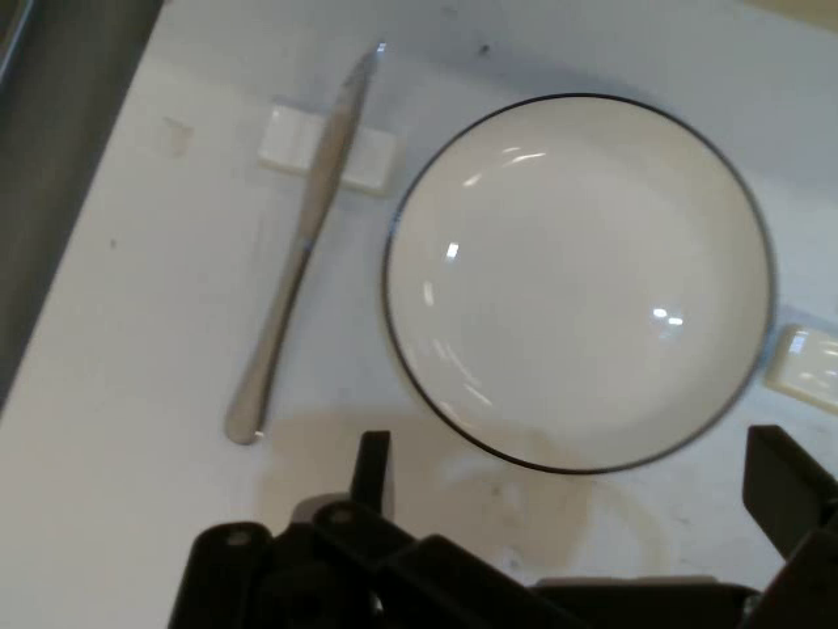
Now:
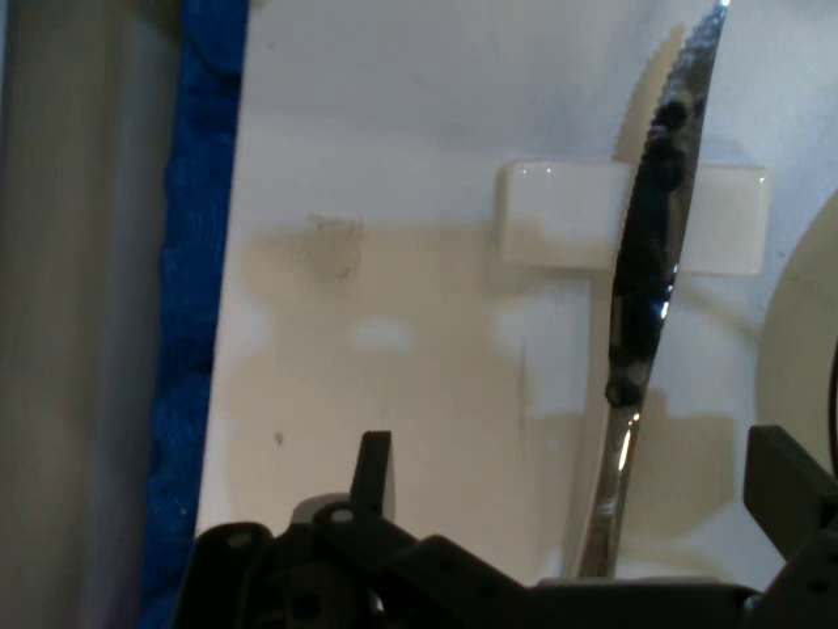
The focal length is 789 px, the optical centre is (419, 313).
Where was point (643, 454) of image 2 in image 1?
[312, 288]
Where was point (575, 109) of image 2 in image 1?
[318, 91]
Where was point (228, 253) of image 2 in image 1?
[113, 129]
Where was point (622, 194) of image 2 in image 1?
[322, 131]
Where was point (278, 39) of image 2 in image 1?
[174, 22]
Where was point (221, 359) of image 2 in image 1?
[91, 189]
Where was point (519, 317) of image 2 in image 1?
[263, 197]
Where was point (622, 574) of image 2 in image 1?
[284, 359]
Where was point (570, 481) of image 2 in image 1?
[268, 297]
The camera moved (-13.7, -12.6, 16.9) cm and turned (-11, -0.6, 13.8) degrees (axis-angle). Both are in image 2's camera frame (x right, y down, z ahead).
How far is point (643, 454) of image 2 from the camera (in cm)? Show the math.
Match in image 1: (312, 288)
Lens distortion: small
With the camera's turn undone = (312, 288) rotated by (11, 0.6, -13.8) degrees = (297, 161)
Disparity in x = 297 - 643 = -346 px
Pixels from centre = 297 - 419 = -122 px
Depth = (focal length * move right - pixels from centre * move ahead) / disparity = (789 * (-13.7) - (-122) * 16.9) / (-346) = (-10809.3 - (-2061.8)) / (-346) = -8747.5 / (-346) = 25.3 cm
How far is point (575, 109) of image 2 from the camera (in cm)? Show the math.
Match in image 1: (318, 91)
Lens distortion: small
With the camera's turn undone = (318, 91) rotated by (11, 0.6, -13.8) degrees = (247, -49)
Disparity in x = 247 - 575 = -328 px
Pixels from centre = 247 - 419 = -172 px
Depth = (focal length * move right - pixels from centre * move ahead) / disparity = (789 * (-13.7) - (-172) * 16.9) / (-328) = (-10809.3 - (-2906.8)) / (-328) = -7902.5 / (-328) = 24.1 cm
